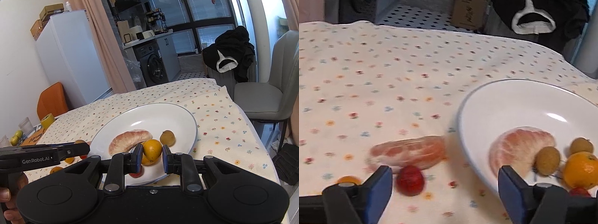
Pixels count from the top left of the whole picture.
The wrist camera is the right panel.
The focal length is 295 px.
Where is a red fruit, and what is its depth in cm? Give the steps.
Pixel: (411, 180)
Edge pixels: (405, 195), (415, 166)
Size in the image = √((415 − 405)² + (195 − 166)²) = 31 px
Real size ≈ 2.5 cm
Depth = focal length × real size ÷ size in the image = 295 × 2.5 ÷ 31 = 23.8 cm
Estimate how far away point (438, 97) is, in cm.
34.4
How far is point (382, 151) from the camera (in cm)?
24.3
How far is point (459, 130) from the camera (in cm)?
25.2
